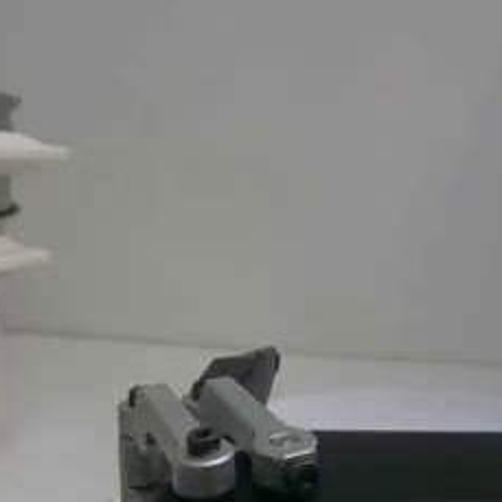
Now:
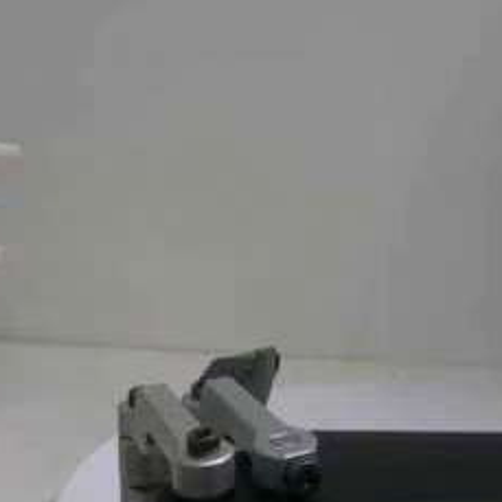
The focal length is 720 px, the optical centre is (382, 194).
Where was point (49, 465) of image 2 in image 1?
[97, 469]
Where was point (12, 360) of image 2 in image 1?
[58, 356]
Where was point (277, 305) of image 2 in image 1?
[320, 304]
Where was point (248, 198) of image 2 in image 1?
[292, 195]
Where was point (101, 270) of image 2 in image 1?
[145, 266]
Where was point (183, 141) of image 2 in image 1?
[226, 137]
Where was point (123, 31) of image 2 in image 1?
[167, 26]
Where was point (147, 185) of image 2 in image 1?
[191, 181]
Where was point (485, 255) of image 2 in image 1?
out of view
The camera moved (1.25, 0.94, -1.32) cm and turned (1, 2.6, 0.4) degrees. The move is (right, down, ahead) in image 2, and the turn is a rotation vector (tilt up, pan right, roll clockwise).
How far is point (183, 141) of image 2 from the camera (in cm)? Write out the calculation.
Match in image 1: (226, 137)
Lens distortion: small
With the camera's turn undone = (226, 137) rotated by (-1, -2.6, -0.4) degrees = (191, 150)
Parallax in y = 150 - 141 = 9 px, too small to triangulate
Estimated depth ≈ 70.0 cm
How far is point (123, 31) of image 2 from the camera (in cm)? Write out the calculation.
Match in image 1: (167, 26)
Lens distortion: small
With the camera's turn undone = (167, 26) rotated by (-1, -2.6, -0.4) degrees = (131, 38)
Parallax in x = 131 - 123 = 8 px, too small to triangulate
Estimated depth ≈ 69.6 cm
